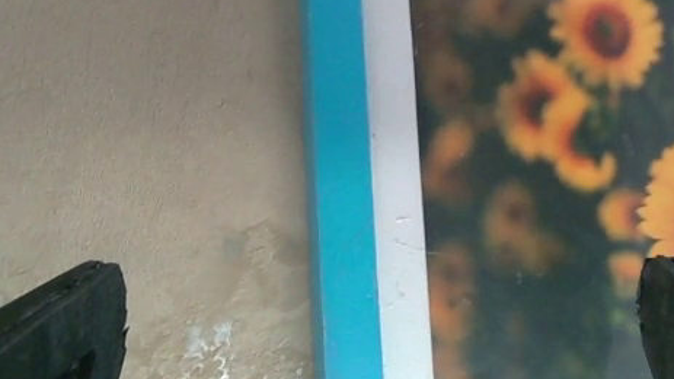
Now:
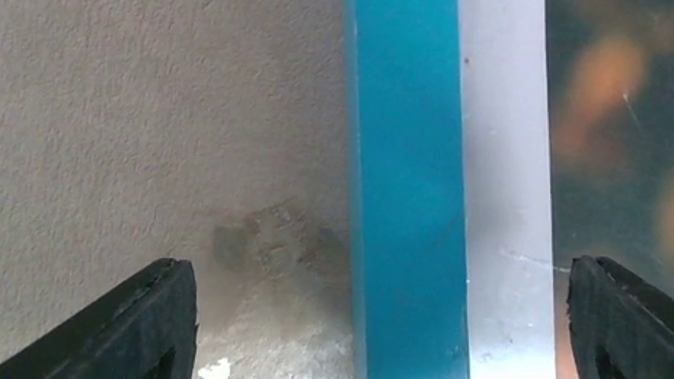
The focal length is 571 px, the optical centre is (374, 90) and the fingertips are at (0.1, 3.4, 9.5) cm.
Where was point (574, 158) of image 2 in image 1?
[435, 189]
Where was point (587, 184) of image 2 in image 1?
[443, 204]
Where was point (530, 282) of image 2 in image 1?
[413, 260]
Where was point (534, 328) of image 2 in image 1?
[416, 289]
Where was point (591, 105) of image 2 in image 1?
[444, 160]
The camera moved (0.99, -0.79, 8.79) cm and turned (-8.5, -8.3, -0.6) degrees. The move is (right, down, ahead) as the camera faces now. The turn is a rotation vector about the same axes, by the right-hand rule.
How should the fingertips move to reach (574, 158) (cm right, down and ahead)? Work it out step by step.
Match in image 1: (435, 189)
Lens distortion: small
Without the rotation = (435, 189) rotated by (8.5, 8.3, 0.6) degrees = (519, 106)
Parallax in x = 519 - 574 = -55 px
Pixels from centre = 519 - 374 = 145 px
Depth = (focal length · move right - pixels from centre · move ahead) / parallax = (571 · 0.99 - 145 · 8.79) / (-55) = (565.29 - 1274.55) / (-55) = -709.26 / (-55) = 12.9 cm
Right of the camera = (x - centre x) · depth / focal length = (574 - 374) · 12.9 / 571 = 4.5 cm
Down from the camera = (y - centre y) · depth / focal length = (158 - 90) · 12.9 / 571 = 1.5 cm
From the fingertips = (right, down, depth) - fingertips = (4.5, 1.5, 12.9) - (0.1, 3.4, 9.5) = (4.4, -1.9, 3.4) cm
Is that point where the fingertips would close? no
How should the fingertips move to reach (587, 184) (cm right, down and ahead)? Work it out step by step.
Match in image 1: (443, 204)
Lens distortion: small
Without the rotation = (443, 204) rotated by (8.5, 8.3, 0.6) degrees = (526, 121)
Parallax in y = 121 - 184 = -63 px
Pixels from centre = 121 - 90 = 31 px
Depth = (focal length · move down - pixels from centre · move ahead) / parallax = (571 · (-0.79) - 31 · 8.79) / (-63) = (-451.09 - 272.49) / (-63) = -723.58 / (-63) = 11.5 cm
Right of the camera = (x - centre x) · depth / focal length = (587 - 374) · 11.5 / 571 = 4.3 cm
Down from the camera = (y - centre y) · depth / focal length = (184 - 90) · 11.5 / 571 = 1.9 cm
From the fingertips = (right, down, depth) - fingertips = (4.3, 1.9, 11.5) - (0.1, 3.4, 9.5) = (4.2, -1.5, 2.0) cm
Is that point where the fingertips would close? no
